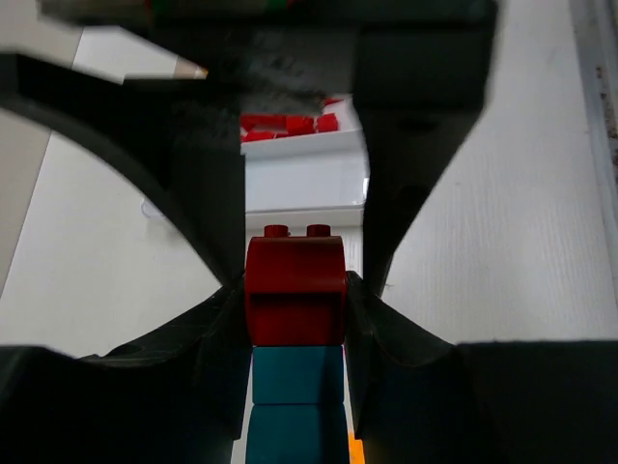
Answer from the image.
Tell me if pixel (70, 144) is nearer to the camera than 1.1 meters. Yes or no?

yes

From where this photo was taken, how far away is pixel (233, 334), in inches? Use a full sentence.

Relative to the camera, pixel (233, 334) sits at a depth of 4.0 inches.

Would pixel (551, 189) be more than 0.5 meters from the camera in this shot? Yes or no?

no

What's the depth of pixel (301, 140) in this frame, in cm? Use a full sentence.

Pixel (301, 140) lies at roughly 39.8 centimeters from the camera.

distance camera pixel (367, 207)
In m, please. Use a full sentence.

The z-distance from the camera to pixel (367, 207) is 0.109 meters.

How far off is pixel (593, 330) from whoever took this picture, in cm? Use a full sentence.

Pixel (593, 330) lies at roughly 29.9 centimeters from the camera.

